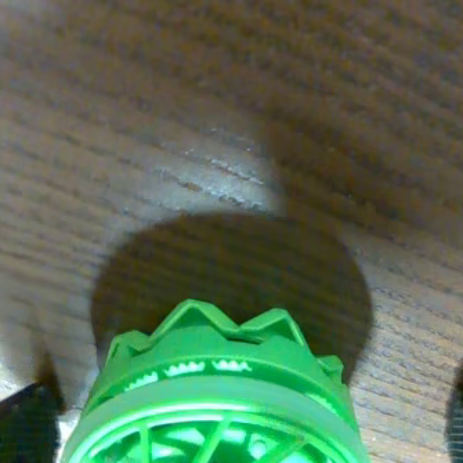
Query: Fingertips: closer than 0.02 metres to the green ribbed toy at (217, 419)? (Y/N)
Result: N
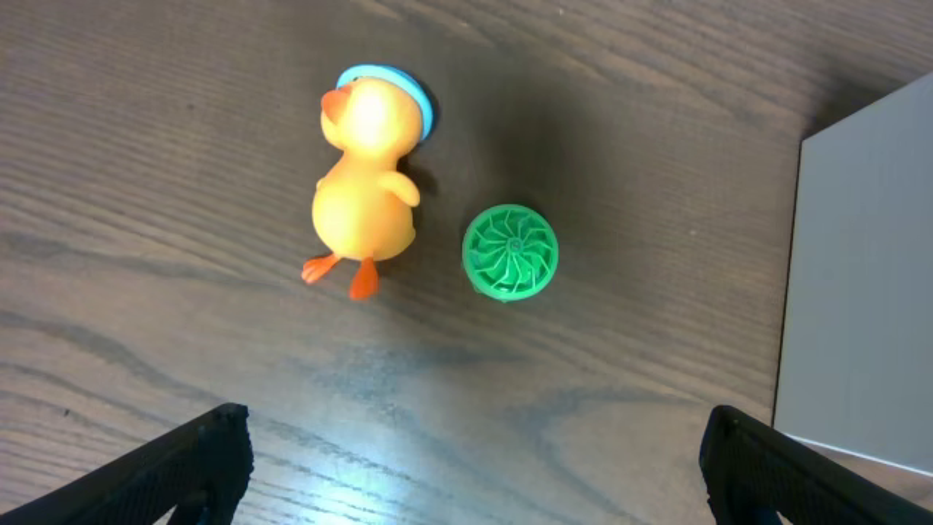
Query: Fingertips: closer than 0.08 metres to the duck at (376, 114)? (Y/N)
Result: N
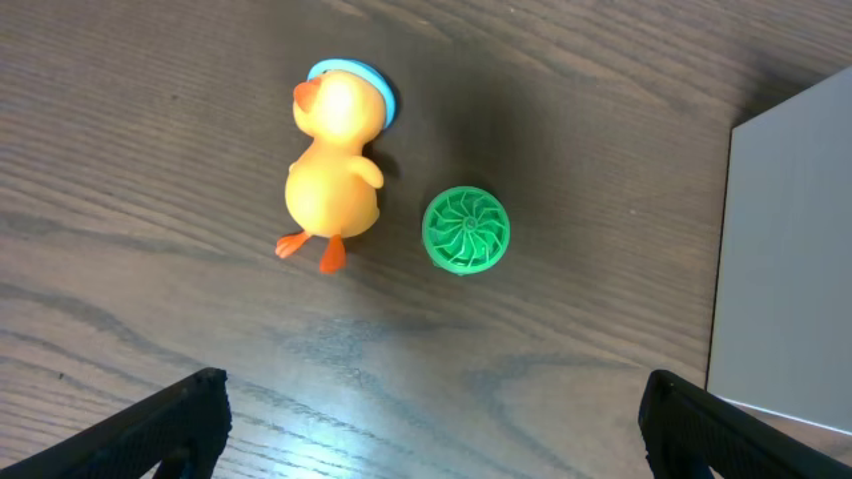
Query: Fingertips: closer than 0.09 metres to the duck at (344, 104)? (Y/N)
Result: N
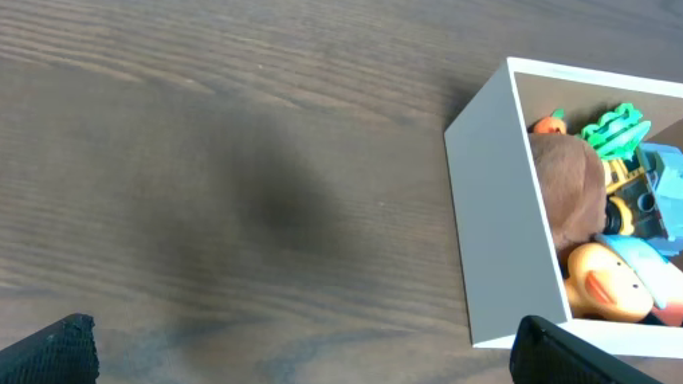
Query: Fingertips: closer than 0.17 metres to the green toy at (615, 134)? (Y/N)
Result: N
